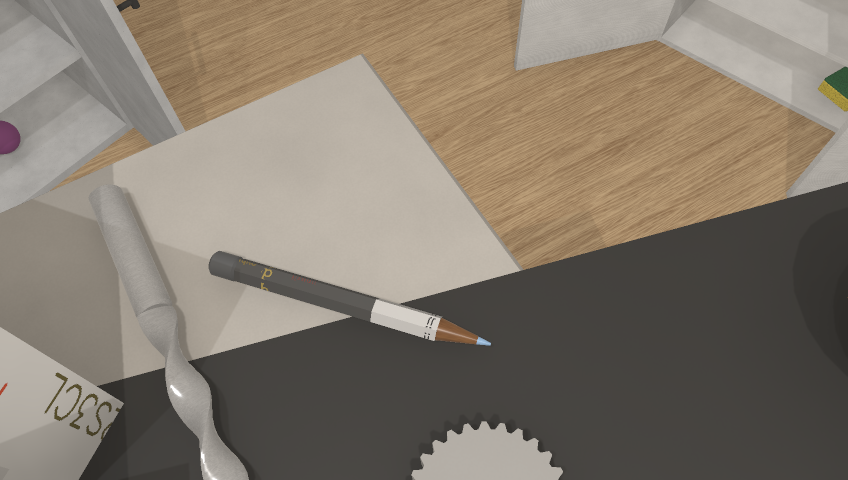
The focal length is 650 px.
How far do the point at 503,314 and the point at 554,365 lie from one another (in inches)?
0.94

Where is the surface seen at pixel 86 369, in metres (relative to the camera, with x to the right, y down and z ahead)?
(-0.113, 0.043, 0.218)

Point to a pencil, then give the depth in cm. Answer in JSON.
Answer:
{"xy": [339, 299], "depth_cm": 21.8}

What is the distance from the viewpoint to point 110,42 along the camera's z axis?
0.932 meters

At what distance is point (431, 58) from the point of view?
1.436m

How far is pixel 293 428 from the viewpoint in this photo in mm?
206

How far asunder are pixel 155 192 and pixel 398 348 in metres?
0.115

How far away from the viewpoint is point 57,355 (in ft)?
0.723

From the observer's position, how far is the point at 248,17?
1515 millimetres

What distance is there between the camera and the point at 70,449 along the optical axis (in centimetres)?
19.1

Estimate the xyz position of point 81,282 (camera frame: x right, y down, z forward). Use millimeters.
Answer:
(-123, 15, 233)

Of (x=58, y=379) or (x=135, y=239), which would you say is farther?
(x=135, y=239)

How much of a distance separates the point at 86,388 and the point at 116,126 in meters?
1.304

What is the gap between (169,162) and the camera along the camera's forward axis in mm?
258

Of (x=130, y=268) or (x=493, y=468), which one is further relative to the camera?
(x=130, y=268)

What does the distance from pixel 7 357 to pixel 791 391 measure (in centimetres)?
22.4

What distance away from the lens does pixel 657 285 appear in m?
0.226

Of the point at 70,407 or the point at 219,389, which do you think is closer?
the point at 70,407
